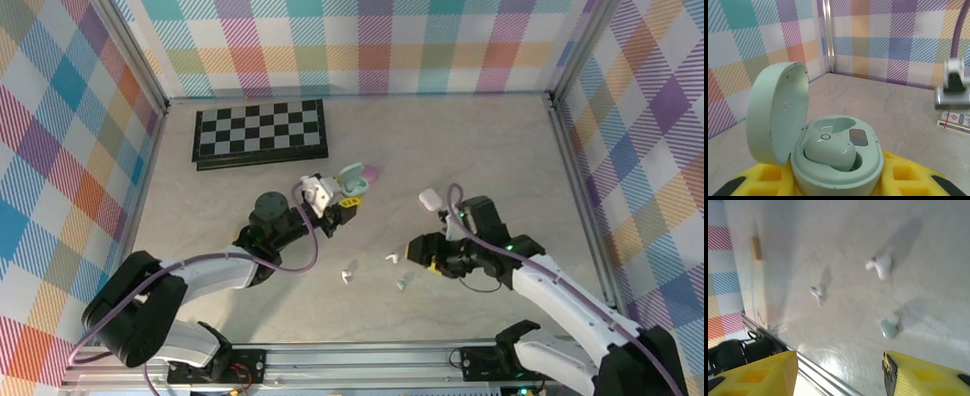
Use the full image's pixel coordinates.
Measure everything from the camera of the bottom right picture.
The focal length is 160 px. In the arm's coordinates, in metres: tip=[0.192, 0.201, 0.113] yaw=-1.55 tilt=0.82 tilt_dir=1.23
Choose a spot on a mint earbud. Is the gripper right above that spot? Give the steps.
Mint earbud: pixel (889, 329)
Where the gripper would land: (910, 318)
Offset right in the image ~ -0.021 m
Offset up in the image ~ -0.017 m
Image right, in the arm's axes = (cos(yaw), sin(yaw)) = (cos(-1.55), sin(-1.55)) = (0.021, -1.000)
Image up, in the arm's axes = (-sin(yaw), cos(yaw)) = (1.000, 0.021)
Move = offset right * image right + offset up * image up = -0.021 * (0.021, -1.000) + (-0.017) * (1.000, 0.021) = (-0.017, 0.021) m
New position = tip + move = (0.192, 0.201) + (-0.017, 0.021) = (0.175, 0.222) m
Distance to move = sqrt((-0.017)**2 + 0.021**2) = 0.027 m
Lined up (within 0.02 m)? 0.027 >= 0.02, so no
